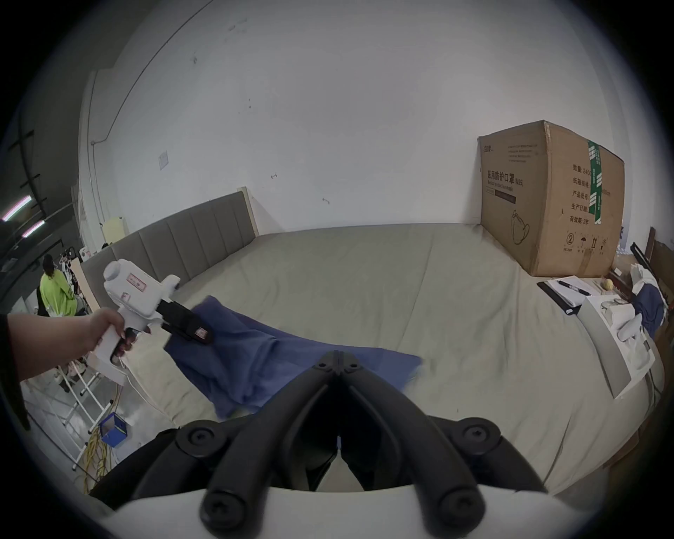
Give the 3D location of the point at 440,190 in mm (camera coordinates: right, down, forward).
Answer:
(575, -444, 956)

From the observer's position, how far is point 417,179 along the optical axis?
967mm

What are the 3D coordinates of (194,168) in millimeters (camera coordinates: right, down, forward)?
(-1240, -882, 1310)

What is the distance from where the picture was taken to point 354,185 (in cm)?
108.6

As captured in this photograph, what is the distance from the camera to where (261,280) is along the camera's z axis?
0.710 meters

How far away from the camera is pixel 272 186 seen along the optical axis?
4.022 feet

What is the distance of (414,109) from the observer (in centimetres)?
77.9

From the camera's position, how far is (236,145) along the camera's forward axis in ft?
3.723

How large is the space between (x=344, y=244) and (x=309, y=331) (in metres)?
0.544

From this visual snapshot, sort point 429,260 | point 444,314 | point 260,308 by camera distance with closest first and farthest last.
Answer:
point 444,314 → point 260,308 → point 429,260

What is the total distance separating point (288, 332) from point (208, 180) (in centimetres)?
158.1

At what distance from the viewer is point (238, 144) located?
1.124 metres

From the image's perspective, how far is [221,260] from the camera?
1.041 meters

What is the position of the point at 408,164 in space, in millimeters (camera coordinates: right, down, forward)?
(390, -574, 945)

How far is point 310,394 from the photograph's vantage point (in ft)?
0.227

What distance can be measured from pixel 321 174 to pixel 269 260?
0.613 meters

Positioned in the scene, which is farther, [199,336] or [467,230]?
[467,230]

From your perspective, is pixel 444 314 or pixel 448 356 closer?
pixel 448 356

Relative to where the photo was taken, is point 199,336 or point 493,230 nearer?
point 199,336

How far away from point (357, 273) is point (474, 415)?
50.8 centimetres

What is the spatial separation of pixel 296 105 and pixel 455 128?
92.1cm

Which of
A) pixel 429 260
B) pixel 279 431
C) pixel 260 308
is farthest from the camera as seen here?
pixel 429 260

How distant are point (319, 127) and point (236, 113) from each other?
0.678 meters
